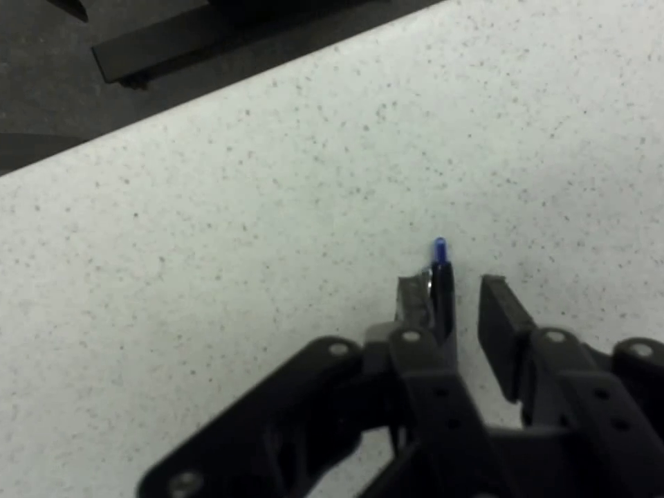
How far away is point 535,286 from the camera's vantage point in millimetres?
218

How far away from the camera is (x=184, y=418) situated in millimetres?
234

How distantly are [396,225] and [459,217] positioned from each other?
27 mm

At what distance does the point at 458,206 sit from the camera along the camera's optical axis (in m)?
0.21

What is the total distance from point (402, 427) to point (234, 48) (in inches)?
39.84

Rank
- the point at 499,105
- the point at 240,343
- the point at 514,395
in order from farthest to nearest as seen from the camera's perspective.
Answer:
the point at 240,343, the point at 499,105, the point at 514,395

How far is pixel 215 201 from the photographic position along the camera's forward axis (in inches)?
8.50

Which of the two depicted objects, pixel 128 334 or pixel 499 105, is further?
pixel 128 334

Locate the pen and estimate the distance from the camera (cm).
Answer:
(444, 297), 21.5 cm

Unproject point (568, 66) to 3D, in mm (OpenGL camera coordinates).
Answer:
(96, 74, -201)

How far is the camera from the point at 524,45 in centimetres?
20.0

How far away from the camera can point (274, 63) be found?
100.7 cm

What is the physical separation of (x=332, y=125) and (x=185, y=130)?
0.06m

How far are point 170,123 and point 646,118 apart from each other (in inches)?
7.70

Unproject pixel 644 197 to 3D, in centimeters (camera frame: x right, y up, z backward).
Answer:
(13.3, 2.2, -21.0)

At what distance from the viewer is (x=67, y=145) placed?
0.97m

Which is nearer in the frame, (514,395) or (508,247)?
(514,395)

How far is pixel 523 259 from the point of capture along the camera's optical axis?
0.709ft
